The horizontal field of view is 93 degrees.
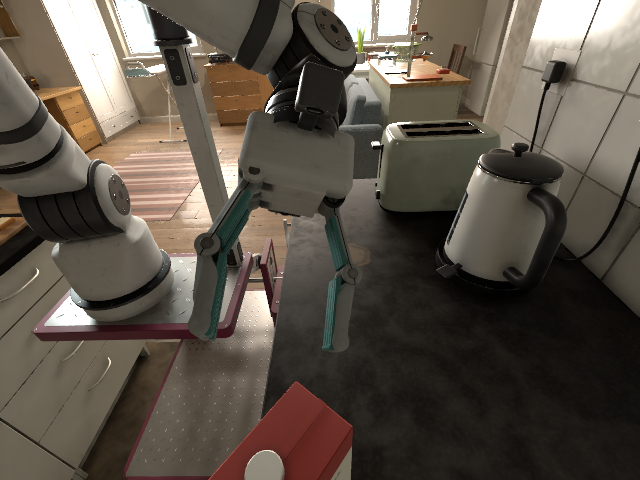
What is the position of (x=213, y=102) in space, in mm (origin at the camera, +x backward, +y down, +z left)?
(-4943, -2239, 1734)

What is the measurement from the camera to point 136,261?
513mm

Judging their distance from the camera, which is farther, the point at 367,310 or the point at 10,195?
the point at 10,195

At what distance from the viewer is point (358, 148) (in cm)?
250.5

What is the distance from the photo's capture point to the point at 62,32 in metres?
3.615

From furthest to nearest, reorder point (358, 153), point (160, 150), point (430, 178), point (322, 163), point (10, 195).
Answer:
point (160, 150)
point (10, 195)
point (358, 153)
point (430, 178)
point (322, 163)

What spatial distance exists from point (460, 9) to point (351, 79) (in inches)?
101.48

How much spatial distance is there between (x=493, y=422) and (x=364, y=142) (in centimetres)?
233.4

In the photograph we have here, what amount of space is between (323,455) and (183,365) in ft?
3.877

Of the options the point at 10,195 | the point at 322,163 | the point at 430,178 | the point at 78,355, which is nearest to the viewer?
the point at 322,163

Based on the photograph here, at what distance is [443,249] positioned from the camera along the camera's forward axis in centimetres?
62.3

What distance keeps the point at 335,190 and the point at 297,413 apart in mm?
177

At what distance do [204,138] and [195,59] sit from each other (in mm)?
5135

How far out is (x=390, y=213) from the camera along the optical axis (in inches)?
30.40

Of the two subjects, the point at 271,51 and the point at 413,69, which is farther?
the point at 413,69

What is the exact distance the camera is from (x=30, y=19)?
136.32 inches

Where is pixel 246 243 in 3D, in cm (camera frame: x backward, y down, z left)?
(-224.9, 2.6, 54.4)

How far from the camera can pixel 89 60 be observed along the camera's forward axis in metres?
4.015

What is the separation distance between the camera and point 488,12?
4.101 meters

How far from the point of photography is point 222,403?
107.9 cm

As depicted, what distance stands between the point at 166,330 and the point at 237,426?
0.689 metres

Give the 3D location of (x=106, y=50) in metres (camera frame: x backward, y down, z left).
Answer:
(-4.334, -2.705, 3.048)

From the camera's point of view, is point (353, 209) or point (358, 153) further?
point (358, 153)
